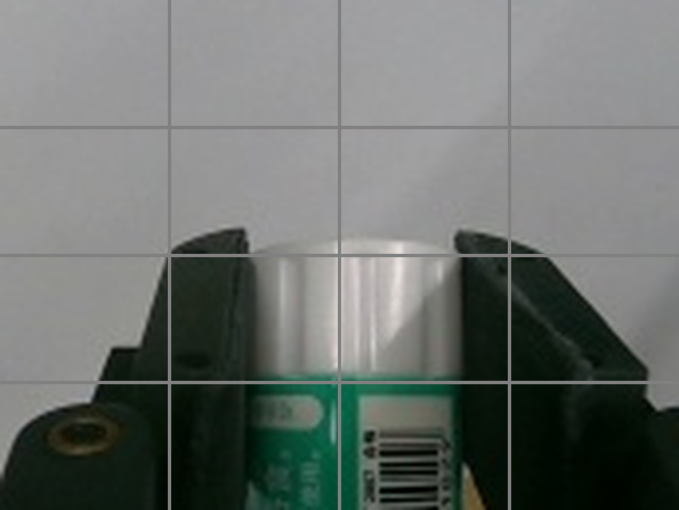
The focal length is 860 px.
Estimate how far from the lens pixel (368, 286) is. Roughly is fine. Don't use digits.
Ninety millimetres
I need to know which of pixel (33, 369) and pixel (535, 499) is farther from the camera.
Pixel (33, 369)
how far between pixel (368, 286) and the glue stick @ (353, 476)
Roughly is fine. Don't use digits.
Twenty millimetres
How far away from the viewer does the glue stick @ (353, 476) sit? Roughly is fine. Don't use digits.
Eighty-six millimetres
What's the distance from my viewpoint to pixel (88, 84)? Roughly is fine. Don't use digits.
Three hundred three millimetres
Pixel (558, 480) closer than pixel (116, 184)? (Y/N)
Y
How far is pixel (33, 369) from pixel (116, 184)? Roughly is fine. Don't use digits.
Seventy millimetres
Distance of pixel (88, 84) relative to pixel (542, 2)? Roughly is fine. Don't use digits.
One hundred ninety-six millimetres
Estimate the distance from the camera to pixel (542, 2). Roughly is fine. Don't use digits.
Three hundred seventy-seven millimetres
